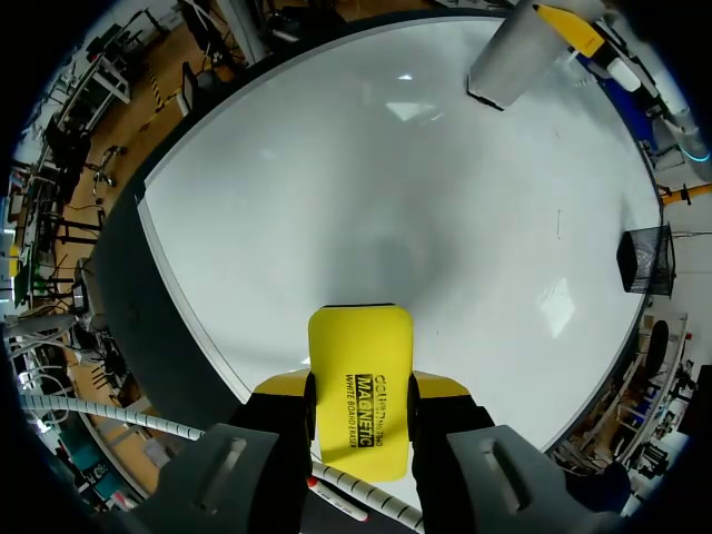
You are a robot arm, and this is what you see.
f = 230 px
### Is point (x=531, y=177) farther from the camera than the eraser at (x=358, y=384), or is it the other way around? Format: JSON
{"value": "point (x=531, y=177)"}

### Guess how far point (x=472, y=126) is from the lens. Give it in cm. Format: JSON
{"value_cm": 17.3}

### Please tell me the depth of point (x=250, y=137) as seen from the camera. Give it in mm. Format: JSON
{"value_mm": 171}

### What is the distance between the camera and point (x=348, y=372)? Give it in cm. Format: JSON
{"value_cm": 9.8}

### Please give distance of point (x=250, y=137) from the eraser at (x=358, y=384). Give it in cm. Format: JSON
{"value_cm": 21.3}

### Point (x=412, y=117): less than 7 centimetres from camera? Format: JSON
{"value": false}

